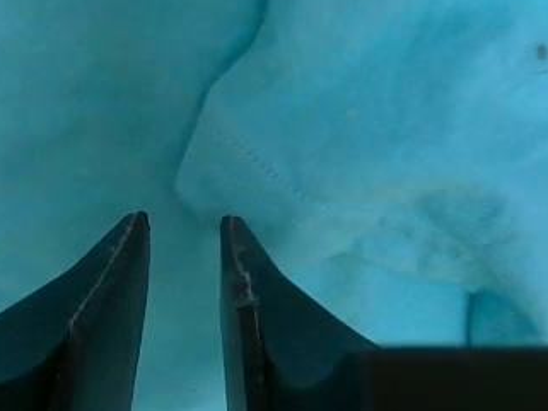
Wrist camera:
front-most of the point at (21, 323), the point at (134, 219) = point at (21, 323)
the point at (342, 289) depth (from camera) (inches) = 7
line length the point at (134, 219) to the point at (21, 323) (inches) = 2
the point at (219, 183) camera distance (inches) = 6
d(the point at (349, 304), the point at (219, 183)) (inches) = 2
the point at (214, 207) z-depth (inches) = 6
